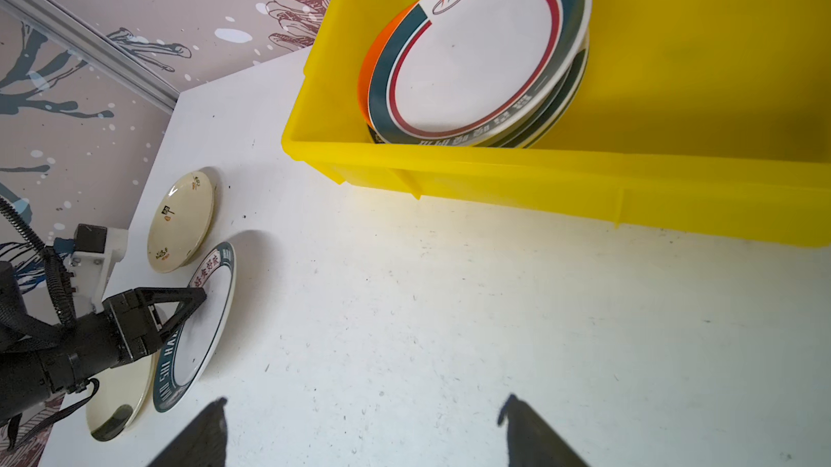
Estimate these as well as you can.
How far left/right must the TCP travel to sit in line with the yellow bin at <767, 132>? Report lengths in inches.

Right by 9.7 in

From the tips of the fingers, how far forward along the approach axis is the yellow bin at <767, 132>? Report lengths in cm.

About 15.4 cm

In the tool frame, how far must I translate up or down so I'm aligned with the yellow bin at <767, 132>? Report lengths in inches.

Up by 1.5 in

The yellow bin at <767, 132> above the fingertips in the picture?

Yes

